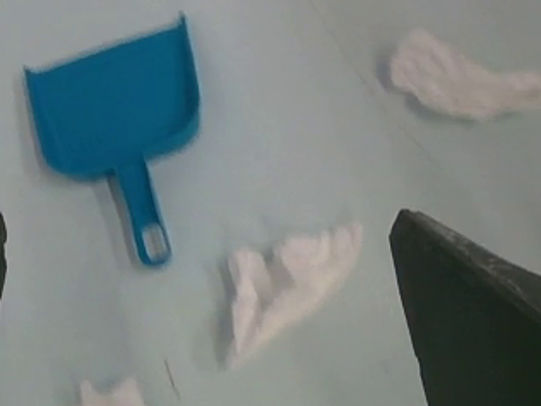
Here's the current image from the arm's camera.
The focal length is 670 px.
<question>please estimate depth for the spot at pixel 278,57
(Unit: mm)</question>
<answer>470 mm</answer>
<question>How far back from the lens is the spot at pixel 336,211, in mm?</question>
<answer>423 mm</answer>
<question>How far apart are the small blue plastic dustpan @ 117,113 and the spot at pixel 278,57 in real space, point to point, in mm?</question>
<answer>121 mm</answer>
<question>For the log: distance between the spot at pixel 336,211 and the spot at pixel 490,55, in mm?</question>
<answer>150 mm</answer>
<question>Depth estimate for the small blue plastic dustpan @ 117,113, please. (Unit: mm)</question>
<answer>463 mm</answer>
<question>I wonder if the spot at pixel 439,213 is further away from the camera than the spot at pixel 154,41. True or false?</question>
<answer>false</answer>
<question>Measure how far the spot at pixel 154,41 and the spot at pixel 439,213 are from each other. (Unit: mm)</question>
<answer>234 mm</answer>
